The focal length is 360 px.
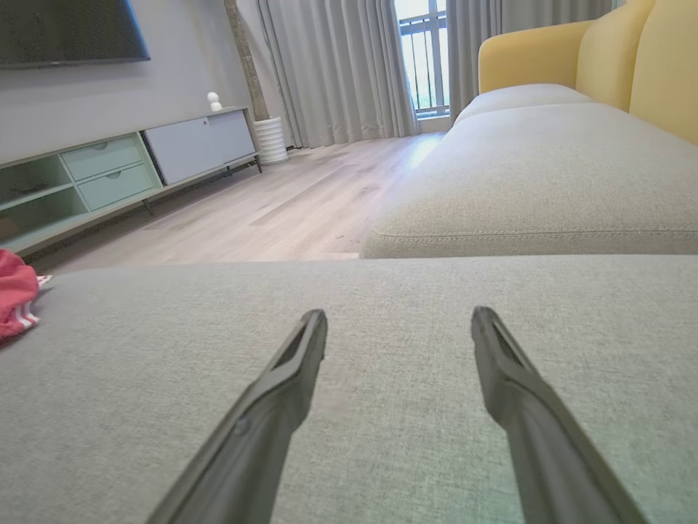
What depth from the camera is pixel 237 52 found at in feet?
10.84

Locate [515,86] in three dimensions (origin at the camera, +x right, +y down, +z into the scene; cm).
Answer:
(97.1, -102.6, 205.9)

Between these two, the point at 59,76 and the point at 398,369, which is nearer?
the point at 398,369

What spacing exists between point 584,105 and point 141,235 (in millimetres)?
2092

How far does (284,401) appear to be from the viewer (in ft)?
0.25

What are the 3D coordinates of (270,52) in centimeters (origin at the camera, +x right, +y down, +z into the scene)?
(-73.0, -198.8, 366.4)

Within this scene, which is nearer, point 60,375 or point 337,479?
point 337,479

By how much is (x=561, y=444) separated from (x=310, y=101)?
13.278 ft

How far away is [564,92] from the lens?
5.113 feet

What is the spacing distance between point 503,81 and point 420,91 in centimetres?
130.4

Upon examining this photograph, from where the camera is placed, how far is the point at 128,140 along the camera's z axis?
82.90 inches

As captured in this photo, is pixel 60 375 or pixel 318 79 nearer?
pixel 60 375

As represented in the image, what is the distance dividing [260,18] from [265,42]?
197 millimetres

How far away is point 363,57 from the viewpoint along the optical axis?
11.129 feet

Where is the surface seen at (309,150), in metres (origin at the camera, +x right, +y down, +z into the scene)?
(-0.379, -1.098, 3.717)

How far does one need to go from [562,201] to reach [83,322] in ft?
1.70

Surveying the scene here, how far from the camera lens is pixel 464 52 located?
9.951 feet

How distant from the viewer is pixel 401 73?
331.0 cm

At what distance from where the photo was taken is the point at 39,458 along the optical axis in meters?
0.18

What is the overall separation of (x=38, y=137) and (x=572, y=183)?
2.53m

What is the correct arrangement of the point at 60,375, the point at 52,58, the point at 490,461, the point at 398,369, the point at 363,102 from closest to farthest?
the point at 490,461, the point at 398,369, the point at 60,375, the point at 52,58, the point at 363,102

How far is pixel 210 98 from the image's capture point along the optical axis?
2883 millimetres

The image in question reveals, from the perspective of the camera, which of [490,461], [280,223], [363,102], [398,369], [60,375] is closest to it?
[490,461]
